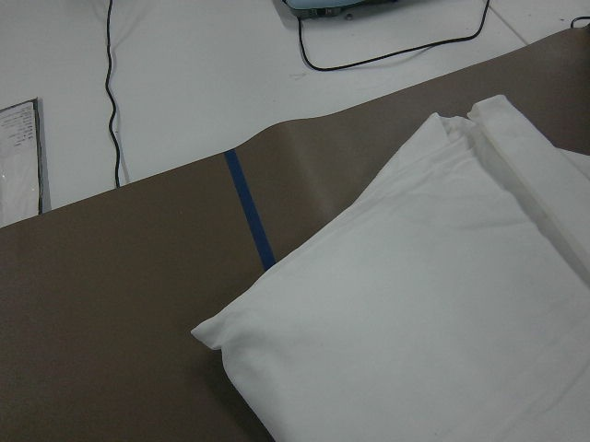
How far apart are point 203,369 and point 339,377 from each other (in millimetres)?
93

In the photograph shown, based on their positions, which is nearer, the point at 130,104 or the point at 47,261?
the point at 47,261

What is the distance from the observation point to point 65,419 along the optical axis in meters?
0.287

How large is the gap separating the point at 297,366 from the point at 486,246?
0.533 ft

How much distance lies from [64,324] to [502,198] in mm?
347

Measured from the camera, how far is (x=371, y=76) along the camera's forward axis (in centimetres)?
55.9

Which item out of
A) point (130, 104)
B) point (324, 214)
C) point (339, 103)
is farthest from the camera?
point (130, 104)

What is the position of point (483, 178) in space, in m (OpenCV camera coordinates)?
(0.150, -0.036, 0.342)

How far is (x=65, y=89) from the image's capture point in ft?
1.991

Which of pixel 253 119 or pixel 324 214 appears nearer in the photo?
pixel 324 214

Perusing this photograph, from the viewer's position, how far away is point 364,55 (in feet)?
1.898

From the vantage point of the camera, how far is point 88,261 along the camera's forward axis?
34.4 cm

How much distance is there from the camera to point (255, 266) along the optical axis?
1.072 ft

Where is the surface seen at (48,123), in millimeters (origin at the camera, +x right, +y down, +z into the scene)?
(-333, -135, 576)

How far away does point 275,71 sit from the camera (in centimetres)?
58.2

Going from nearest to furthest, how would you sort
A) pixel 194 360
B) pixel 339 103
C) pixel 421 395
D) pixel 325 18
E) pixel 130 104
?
1. pixel 421 395
2. pixel 194 360
3. pixel 339 103
4. pixel 130 104
5. pixel 325 18

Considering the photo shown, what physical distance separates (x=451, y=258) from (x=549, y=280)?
0.066m

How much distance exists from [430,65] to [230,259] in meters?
0.396

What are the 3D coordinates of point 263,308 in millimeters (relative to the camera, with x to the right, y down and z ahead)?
(-22, 58, 292)

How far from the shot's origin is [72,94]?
60.0 centimetres

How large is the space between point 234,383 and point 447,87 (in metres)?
0.313

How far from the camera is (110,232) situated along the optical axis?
355mm

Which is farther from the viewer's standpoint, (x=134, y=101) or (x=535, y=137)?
(x=134, y=101)
